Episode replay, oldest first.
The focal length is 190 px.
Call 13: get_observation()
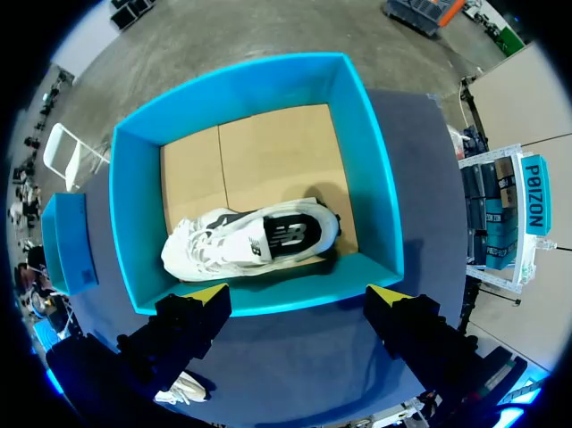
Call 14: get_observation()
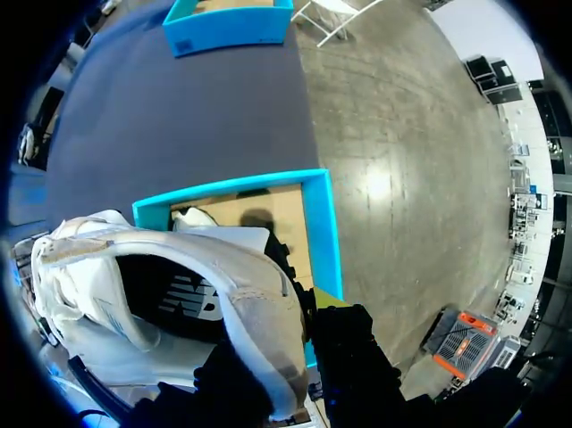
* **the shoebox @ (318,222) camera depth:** 327 mm
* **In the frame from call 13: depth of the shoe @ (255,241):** 219 mm
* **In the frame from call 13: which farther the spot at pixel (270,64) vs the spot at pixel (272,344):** The spot at pixel (272,344)
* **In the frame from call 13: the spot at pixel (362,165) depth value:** 238 mm
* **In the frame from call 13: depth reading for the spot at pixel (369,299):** 97 mm
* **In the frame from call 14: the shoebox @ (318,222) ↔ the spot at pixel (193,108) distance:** 370 mm
